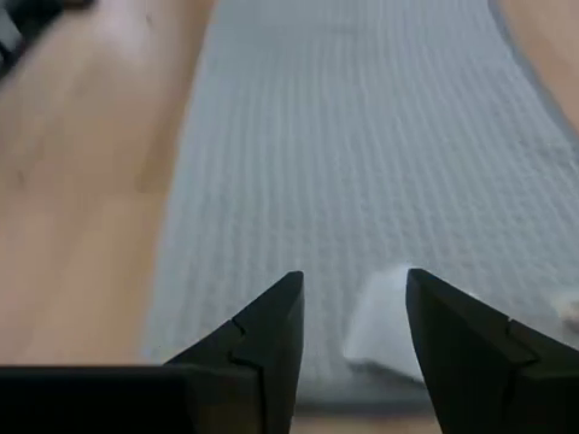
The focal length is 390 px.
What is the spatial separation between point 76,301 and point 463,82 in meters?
0.224

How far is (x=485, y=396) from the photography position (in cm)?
6.3

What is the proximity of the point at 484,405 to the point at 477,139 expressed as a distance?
0.158 m

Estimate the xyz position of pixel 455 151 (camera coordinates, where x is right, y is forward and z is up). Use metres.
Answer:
(0.082, 0.187, 0.032)

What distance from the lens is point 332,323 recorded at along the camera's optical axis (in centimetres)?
13.9

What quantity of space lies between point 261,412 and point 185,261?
0.110 meters

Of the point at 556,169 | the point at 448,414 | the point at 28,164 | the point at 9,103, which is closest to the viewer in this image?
the point at 448,414

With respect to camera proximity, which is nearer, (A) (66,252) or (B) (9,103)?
(A) (66,252)

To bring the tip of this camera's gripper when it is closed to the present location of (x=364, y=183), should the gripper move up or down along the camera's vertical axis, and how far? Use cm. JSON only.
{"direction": "up", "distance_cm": 3.4}

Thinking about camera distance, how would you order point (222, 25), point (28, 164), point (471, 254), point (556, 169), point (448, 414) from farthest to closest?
point (222, 25) > point (28, 164) > point (556, 169) > point (471, 254) > point (448, 414)

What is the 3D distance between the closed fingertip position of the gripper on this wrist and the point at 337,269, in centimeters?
4.5

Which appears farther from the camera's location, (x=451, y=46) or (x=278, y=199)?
(x=451, y=46)

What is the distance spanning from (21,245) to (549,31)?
0.327 meters

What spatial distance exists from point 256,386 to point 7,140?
22.8 cm

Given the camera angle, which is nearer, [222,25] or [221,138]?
[221,138]

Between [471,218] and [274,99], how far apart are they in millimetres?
126

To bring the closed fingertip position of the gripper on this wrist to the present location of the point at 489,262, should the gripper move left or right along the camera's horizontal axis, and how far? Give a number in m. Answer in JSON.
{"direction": "right", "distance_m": 0.060}

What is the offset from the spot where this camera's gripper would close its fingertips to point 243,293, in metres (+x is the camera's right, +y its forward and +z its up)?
(-0.036, 0.042, -0.010)

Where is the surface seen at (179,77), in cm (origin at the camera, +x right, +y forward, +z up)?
(-6.7, 24.4, 8.5)

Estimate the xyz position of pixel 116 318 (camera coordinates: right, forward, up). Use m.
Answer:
(-0.064, 0.149, -0.038)

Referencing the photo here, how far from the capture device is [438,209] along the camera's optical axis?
0.545ft

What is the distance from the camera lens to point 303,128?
0.206 metres

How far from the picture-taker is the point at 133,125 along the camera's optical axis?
0.218 m

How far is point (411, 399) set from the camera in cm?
12.0

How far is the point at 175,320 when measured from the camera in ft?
0.479

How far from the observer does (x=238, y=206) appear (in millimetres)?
177

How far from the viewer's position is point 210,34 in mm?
276
